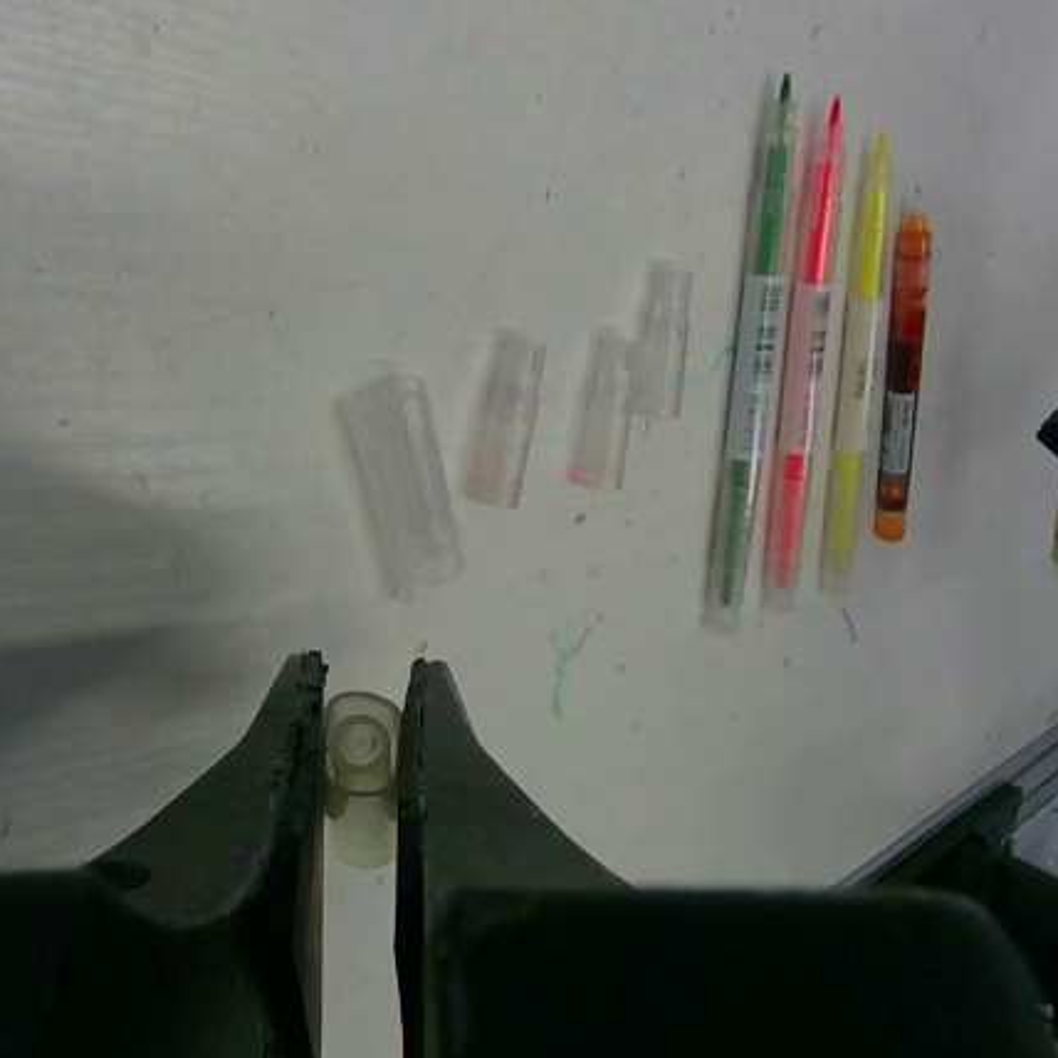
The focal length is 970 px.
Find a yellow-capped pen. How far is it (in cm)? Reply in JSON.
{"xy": [863, 310], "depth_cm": 28.0}
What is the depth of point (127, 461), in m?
0.143
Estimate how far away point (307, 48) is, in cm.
14.4
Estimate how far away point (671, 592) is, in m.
0.260
